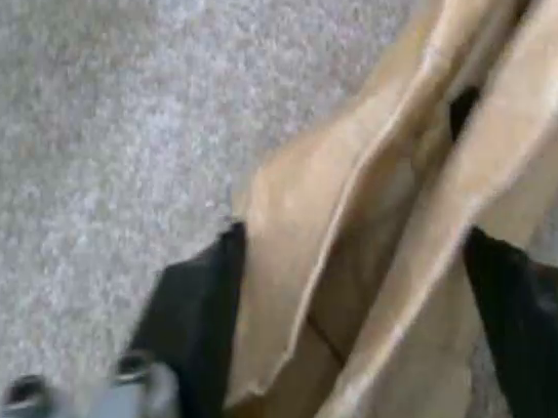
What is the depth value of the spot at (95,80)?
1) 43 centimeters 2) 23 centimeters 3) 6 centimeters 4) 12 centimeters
2
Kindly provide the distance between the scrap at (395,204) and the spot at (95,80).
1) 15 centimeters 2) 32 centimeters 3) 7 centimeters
1
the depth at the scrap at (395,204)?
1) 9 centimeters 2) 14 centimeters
2
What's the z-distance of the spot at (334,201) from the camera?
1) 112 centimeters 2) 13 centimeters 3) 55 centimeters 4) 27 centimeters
2
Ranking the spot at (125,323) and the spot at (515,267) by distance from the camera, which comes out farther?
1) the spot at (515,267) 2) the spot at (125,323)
2
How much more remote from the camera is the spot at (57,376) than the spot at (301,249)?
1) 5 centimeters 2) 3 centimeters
1
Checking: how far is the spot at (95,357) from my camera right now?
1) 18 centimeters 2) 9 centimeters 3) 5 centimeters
1
